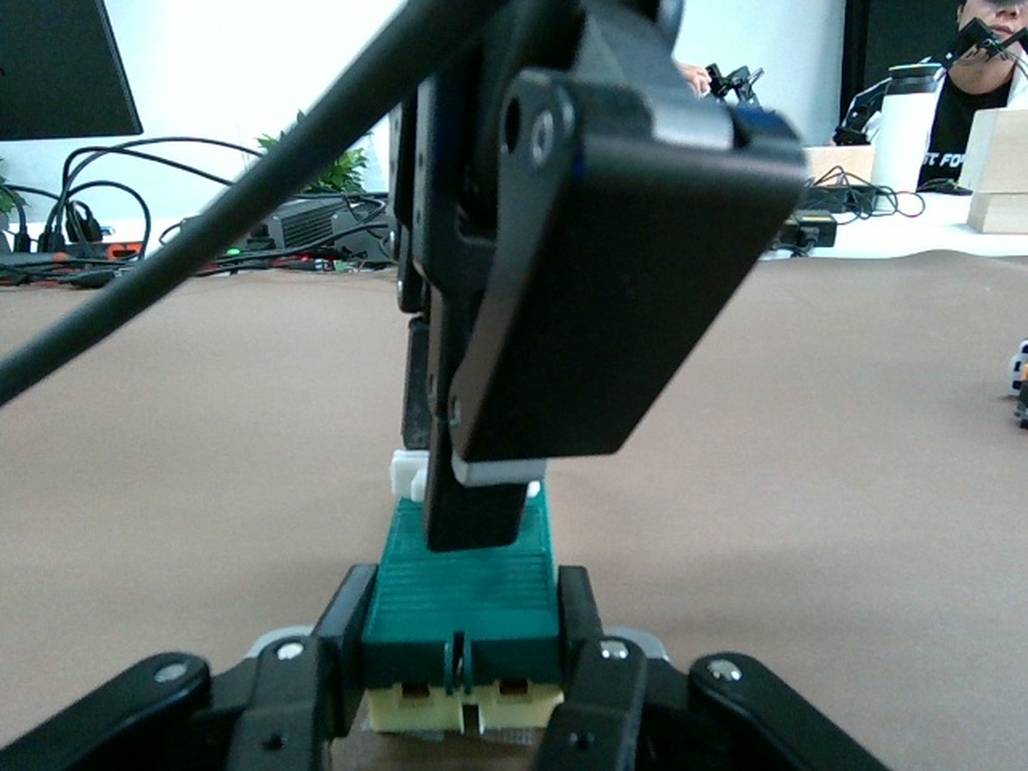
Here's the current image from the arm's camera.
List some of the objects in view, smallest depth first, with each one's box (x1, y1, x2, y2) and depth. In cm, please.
1. black monitor: [0, 0, 143, 140], 72.1 cm
2. black power adapter: [773, 209, 838, 257], 72.5 cm
3. gray electronic device: [182, 196, 345, 249], 73.2 cm
4. cardboard box: [959, 108, 1028, 193], 76.1 cm
5. white tumbler: [871, 63, 941, 193], 95.5 cm
6. black power adapter: [800, 183, 877, 217], 98.8 cm
7. cardboard box: [805, 145, 874, 182], 107.9 cm

